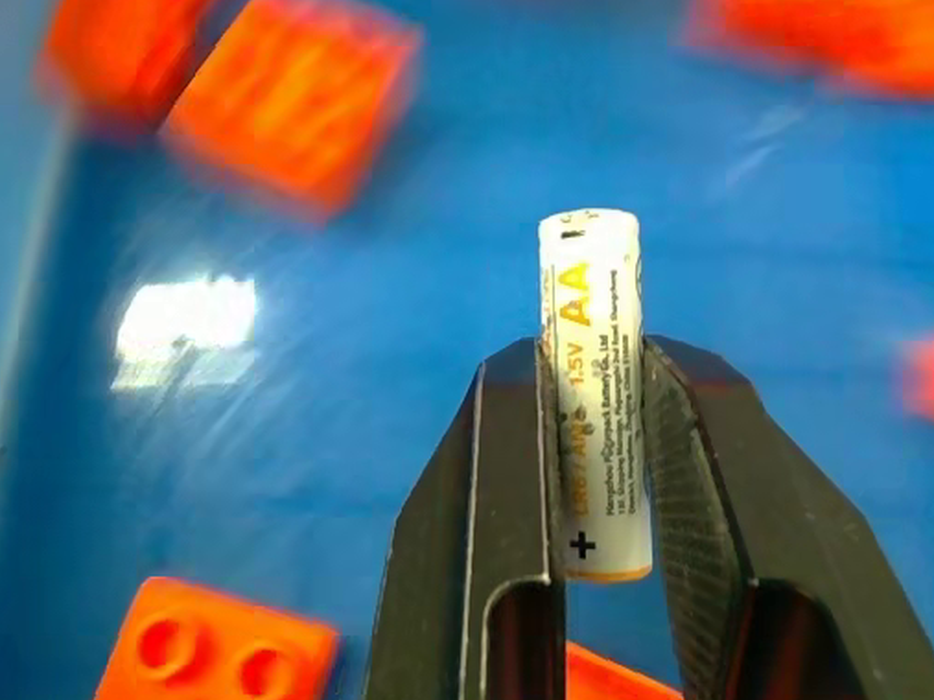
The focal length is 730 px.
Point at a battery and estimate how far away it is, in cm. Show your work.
Location: (590, 247)
Edges: (587, 210), (602, 580)
Size in the image = sqrt((602 - 587)**2 + (580 - 210)**2) = 370 px
Physical size ~ 4.9 cm
Distance from the camera = focal length * physical size / size in the image = 730 * 4.9 / 370 = 9.7 cm
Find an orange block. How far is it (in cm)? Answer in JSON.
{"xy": [214, 671], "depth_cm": 10.5}
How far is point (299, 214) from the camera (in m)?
0.141
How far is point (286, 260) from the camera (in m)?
0.138
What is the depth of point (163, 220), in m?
0.135
